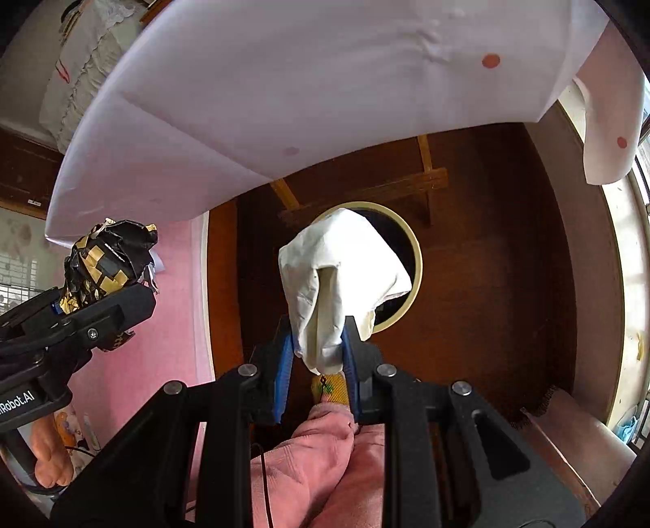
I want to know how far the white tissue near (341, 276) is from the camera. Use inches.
Roughly 4.3 inches.
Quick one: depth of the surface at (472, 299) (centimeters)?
Depth: 56.6 centimeters.
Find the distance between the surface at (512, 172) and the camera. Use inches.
Roughly 21.2 inches from the viewpoint.
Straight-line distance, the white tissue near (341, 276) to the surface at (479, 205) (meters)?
Close to 0.669 meters.
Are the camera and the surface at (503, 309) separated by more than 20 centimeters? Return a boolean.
True
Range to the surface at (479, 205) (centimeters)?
58.3 centimeters, roughly.
